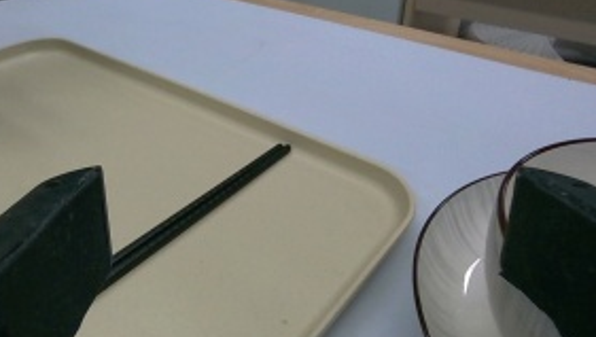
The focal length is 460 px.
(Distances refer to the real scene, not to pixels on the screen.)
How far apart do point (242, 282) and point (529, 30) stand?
1.37m

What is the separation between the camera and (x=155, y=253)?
0.699ft

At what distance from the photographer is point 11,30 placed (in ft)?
1.52

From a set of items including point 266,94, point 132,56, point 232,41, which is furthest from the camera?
point 232,41

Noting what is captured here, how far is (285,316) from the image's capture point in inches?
7.38

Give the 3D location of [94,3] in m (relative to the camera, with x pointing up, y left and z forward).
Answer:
(0.205, 0.252, 0.547)

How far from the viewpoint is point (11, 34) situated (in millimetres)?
455

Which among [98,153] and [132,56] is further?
[132,56]

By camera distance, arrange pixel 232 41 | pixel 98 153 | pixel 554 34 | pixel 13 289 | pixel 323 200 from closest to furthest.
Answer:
pixel 13 289 < pixel 323 200 < pixel 98 153 < pixel 232 41 < pixel 554 34

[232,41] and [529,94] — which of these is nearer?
[529,94]

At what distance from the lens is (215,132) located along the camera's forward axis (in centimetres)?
30.2

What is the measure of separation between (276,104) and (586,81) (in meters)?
0.29

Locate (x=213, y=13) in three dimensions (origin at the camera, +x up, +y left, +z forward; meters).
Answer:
(0.176, 0.097, 0.515)

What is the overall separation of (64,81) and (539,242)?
1.217ft

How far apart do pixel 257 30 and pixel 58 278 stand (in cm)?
43.0

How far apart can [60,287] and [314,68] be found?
342 mm

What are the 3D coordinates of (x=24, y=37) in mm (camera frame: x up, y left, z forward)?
(135, 280, 447)

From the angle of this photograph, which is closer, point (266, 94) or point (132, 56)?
point (266, 94)

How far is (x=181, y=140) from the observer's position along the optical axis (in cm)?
29.1

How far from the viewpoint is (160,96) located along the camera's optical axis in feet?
1.12

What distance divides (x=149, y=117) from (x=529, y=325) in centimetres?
26.1

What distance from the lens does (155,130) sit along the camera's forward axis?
11.89 inches

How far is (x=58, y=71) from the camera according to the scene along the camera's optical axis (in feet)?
1.24
